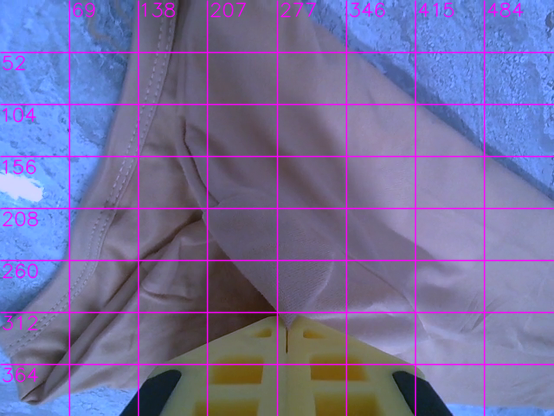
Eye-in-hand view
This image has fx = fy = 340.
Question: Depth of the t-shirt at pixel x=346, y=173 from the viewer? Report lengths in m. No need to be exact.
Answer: It's roughly 0.16 m from the lens.

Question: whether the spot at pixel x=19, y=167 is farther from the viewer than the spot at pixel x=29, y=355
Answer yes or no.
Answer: No

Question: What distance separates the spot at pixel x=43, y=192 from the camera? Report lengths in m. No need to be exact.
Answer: Roughly 0.13 m.

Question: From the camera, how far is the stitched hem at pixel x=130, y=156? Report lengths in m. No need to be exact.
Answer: About 0.14 m from the camera.

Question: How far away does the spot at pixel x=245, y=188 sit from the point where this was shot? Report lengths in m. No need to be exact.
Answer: The camera is 0.14 m from the spot at pixel x=245, y=188.

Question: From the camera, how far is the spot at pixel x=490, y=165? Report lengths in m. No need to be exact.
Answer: That's 0.19 m.

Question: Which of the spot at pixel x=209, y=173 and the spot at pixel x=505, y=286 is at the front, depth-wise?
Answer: The spot at pixel x=209, y=173 is in front.

